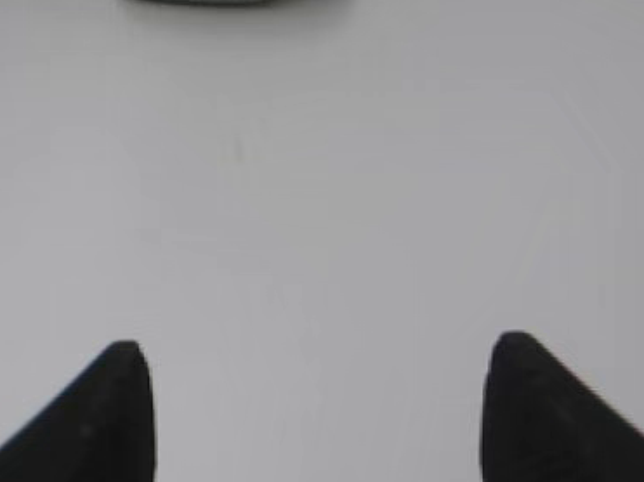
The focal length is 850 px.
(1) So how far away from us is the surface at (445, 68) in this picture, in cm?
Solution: 48 cm
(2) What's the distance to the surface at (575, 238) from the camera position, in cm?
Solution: 41 cm
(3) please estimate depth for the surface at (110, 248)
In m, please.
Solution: 0.42 m
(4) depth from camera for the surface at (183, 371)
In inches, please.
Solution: 15 in
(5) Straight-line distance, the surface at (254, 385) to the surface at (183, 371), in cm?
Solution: 3 cm
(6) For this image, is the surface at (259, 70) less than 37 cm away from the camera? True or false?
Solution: False
